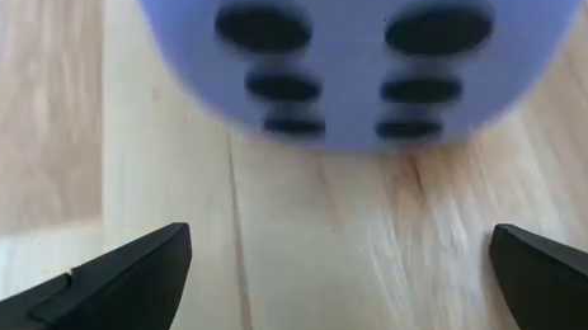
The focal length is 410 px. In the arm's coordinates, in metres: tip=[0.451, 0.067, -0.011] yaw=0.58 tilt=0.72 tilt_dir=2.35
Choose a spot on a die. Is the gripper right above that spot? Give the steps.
Die: at (362, 28)
Going straight down, the gripper lands at: (345, 240)
Error right in the image: about 0.009 m
Error up in the image: about 0.024 m
Image right, in the arm's axes = (cos(yaw), sin(yaw)) = (cos(0.58), sin(0.58)) = (0.836, 0.548)
Image up, in the arm's axes = (-sin(yaw), cos(yaw)) = (-0.548, 0.836)
Move = error right * image right + error up * image up = 0.009 * (0.836, 0.548) + 0.024 * (-0.548, 0.836) = (-0.006, 0.025) m
Target = tip + move = (0.451, 0.067) + (-0.006, 0.025) = (0.445, 0.092) m
Distance to move = sqrt((-0.006)^2 + 0.025^2) = 0.026 m
Lined up (within 0.02 m)? 0.026 >= 0.02, so no
